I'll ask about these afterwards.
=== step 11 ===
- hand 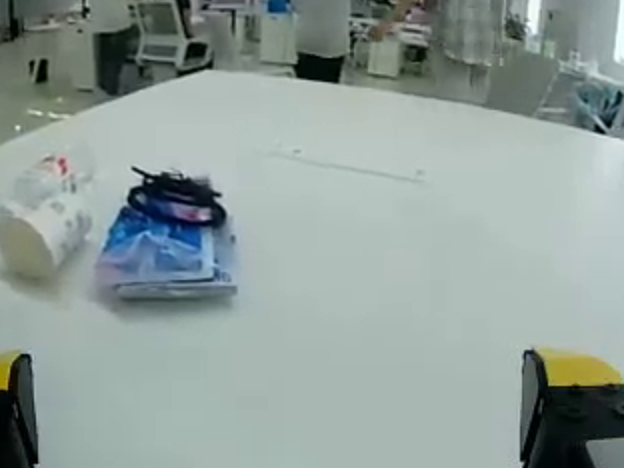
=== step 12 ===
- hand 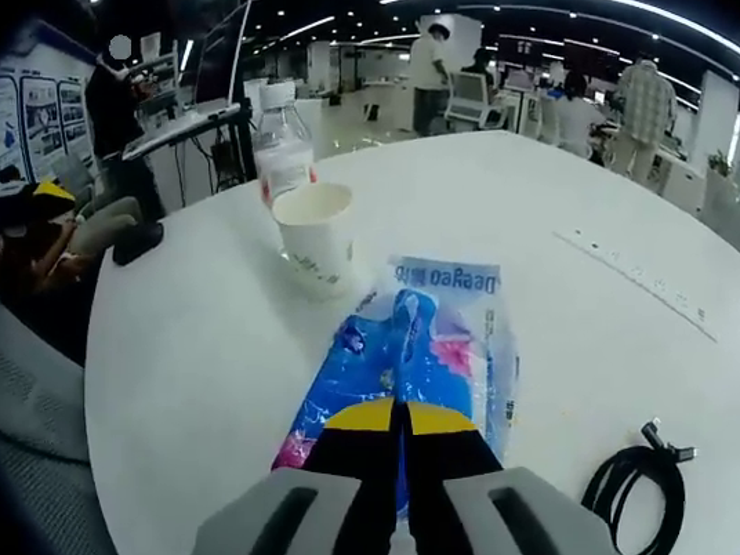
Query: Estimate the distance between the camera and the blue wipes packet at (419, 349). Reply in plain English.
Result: The camera's distance to the blue wipes packet at (419, 349) comes out to 16.4 centimetres.
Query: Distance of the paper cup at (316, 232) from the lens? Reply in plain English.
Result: The paper cup at (316, 232) has a depth from the camera of 20.8 centimetres.
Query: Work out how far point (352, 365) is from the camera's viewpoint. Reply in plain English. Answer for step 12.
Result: The distance from the camera to point (352, 365) is 17.3 centimetres.
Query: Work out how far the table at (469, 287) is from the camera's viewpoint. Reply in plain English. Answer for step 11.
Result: In camera coordinates, the table at (469, 287) has a depth of 39.4 centimetres.
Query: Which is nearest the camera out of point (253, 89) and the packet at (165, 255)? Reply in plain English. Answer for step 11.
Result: Checking point (253, 89) against the packet at (165, 255), the one with less depth is the packet at (165, 255).
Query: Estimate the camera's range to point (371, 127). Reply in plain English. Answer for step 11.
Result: The image puts point (371, 127) at a depth of 82.2 centimetres.
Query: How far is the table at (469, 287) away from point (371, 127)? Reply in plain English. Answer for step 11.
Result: As the crow flies, the table at (469, 287) to point (371, 127) is 50.4 centimetres.
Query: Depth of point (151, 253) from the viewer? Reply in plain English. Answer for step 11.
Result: The distance from the camera to point (151, 253) is 32.9 centimetres.
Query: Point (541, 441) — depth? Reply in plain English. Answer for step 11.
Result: The range from the camera to point (541, 441) is 7.4 centimetres.
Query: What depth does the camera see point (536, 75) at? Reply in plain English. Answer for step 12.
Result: The camera is separated from point (536, 75) by 229.8 centimetres.
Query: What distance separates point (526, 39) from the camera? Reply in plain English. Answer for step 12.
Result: From the lens, point (526, 39) is about 210.3 centimetres away.
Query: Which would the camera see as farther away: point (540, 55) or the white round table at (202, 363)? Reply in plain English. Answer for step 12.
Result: Comparing how far point (540, 55) and the white round table at (202, 363) are from the camera, the farther is point (540, 55).
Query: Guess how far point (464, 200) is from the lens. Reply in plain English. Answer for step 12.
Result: Point (464, 200) has a depth from the camera of 40.2 centimetres.
